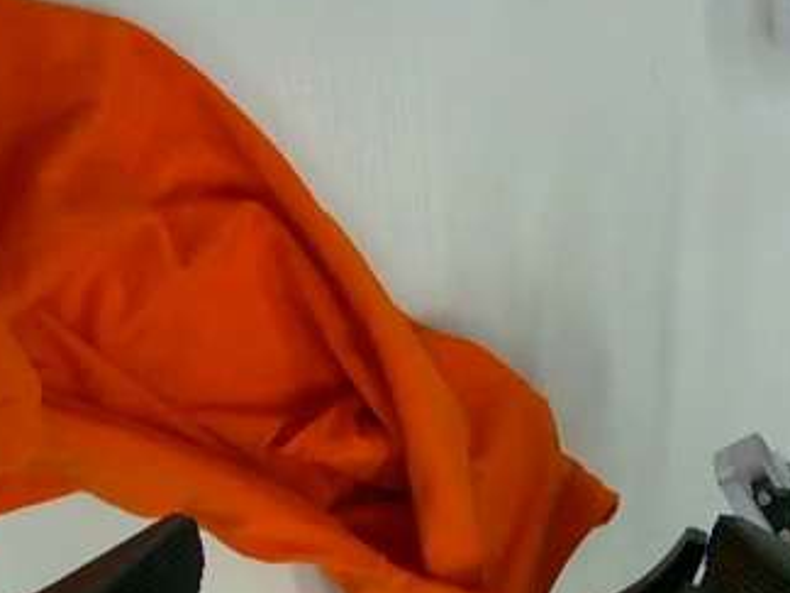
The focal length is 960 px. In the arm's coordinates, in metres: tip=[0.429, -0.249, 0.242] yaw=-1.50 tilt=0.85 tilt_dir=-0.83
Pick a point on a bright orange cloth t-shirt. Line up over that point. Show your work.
Bright orange cloth t-shirt: at (8, 272)
Going straight down, the gripper lands at: (14, 285)
Offset right in the picture ≈ -0.001 m
Offset up in the picture ≈ 0.004 m
Picture right, in the arm's axes = (cos(yaw), sin(yaw)) = (cos(-1.50), sin(-1.50)) = (0.071, -0.997)
Picture up, in the arm's axes = (-sin(yaw), cos(yaw)) = (0.997, 0.071)
Move = offset right · picture right + offset up · picture up = -0.001 · (0.071, -0.997) + 0.004 · (0.997, 0.071) = (0.004, 0.001) m
Target = tip + move = (0.429, -0.249) + (0.004, 0.001) = (0.433, -0.248) m
Length of the move = √(0.004² + 0.001²) = 0.004 m
Lined up before the move (within 0.02 m)? 0.004 < 0.02, so yes
